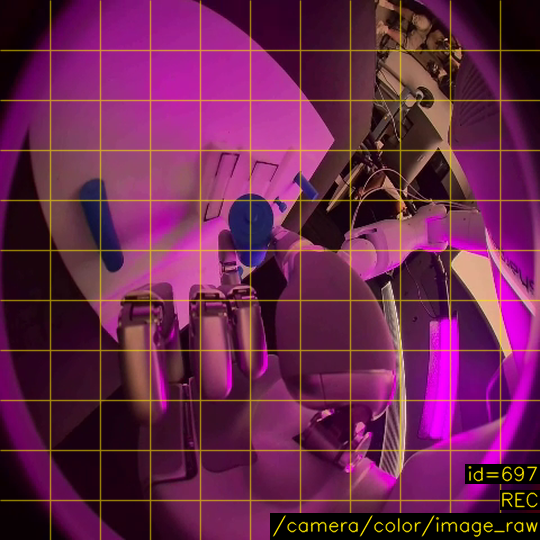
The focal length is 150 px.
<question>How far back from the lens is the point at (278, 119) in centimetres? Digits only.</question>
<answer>12.2</answer>
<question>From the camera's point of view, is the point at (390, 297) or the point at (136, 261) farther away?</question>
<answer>point at (390, 297)</answer>
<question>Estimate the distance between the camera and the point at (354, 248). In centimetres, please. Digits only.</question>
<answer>31.9</answer>
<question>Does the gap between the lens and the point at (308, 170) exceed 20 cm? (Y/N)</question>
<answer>Y</answer>
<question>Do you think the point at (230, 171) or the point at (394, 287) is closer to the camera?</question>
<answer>point at (230, 171)</answer>
